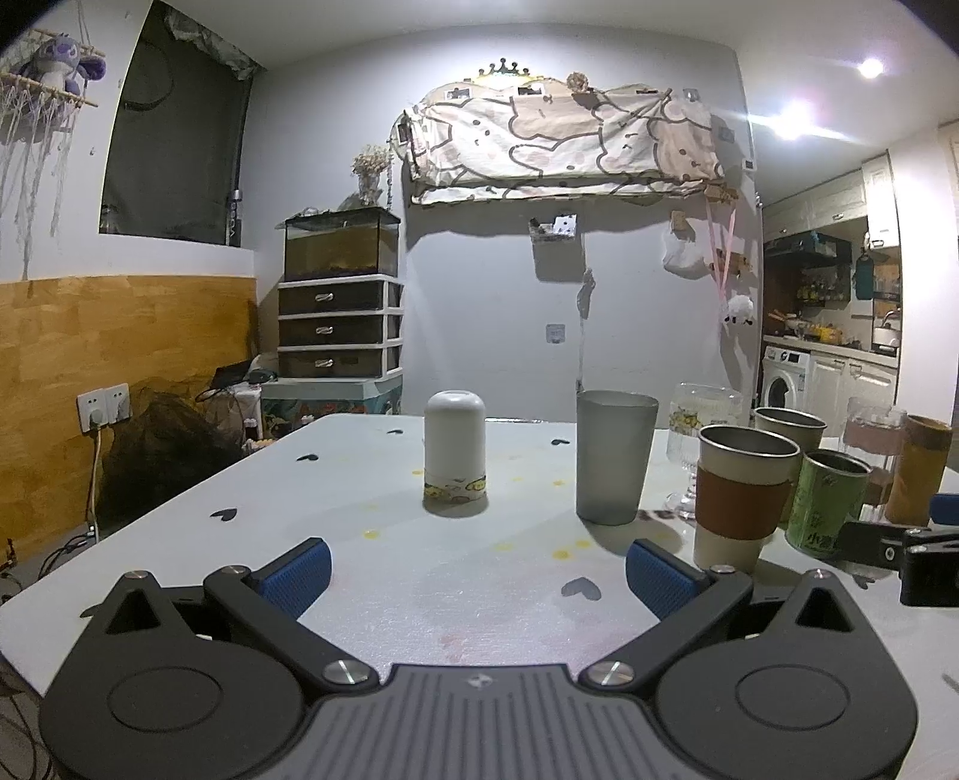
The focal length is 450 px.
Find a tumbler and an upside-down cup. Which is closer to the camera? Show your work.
Tumbler: at (613, 456), depth ~ 37.7 cm
Upside-down cup: at (454, 453), depth ~ 43.8 cm
Compare the depths: 37.7 < 43.8
Closer to the camera: tumbler
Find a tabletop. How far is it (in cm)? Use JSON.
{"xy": [180, 516], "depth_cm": 38.0}
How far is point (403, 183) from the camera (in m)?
1.236
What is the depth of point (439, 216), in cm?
125.5
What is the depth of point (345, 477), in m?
0.505
